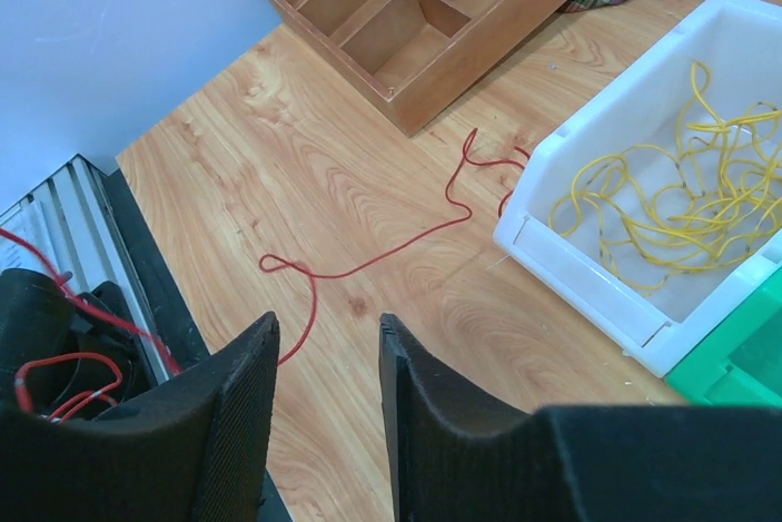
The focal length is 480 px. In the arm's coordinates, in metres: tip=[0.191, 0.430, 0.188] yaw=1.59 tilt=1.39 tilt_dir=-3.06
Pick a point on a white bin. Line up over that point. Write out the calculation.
White bin: at (758, 41)
Going straight down, the gripper lands at: (435, 429)
Error right in the image: about 0.206 m
Error up in the image: about 0.180 m
Image right, in the arm's axes = (cos(yaw), sin(yaw)) = (cos(1.59), sin(1.59)) = (-0.019, 1.000)
Image up, in the arm's axes = (-sin(yaw), cos(yaw)) = (-1.000, -0.019)
Move = error right * image right + error up * image up = 0.206 * (-0.019, 1.000) + 0.180 * (-1.000, -0.019) = (-0.184, 0.203) m
Target = tip + move = (0.191, 0.430) + (-0.184, 0.203) = (0.007, 0.633) m
Distance to move = sqrt((-0.184)^2 + 0.203^2) = 0.274 m
Lined up before moving (within 0.02 m)? 0.274 >= 0.02, so no
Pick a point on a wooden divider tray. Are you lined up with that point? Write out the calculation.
Wooden divider tray: at (411, 49)
Going straight down, the gripper lands at: (435, 429)
Error right in the image: about 0.009 m, after correcting for the viewing angle (in raw pixels, the point is left of the landing spot)
Error up in the image: about 0.326 m
Image right, in the arm's axes = (cos(yaw), sin(yaw)) = (cos(1.59), sin(1.59)) = (-0.019, 1.000)
Image up, in the arm's axes = (-sin(yaw), cos(yaw)) = (-1.000, -0.019)
Move = error right * image right + error up * image up = 0.009 * (-0.019, 1.000) + 0.326 * (-1.000, -0.019) = (-0.326, 0.003) m
Target = tip + move = (0.191, 0.430) + (-0.326, 0.003) = (-0.135, 0.433) m
Distance to move = sqrt((-0.326)^2 + 0.003^2) = 0.326 m
Lined up (within 0.02 m)? 0.326 >= 0.02, so no
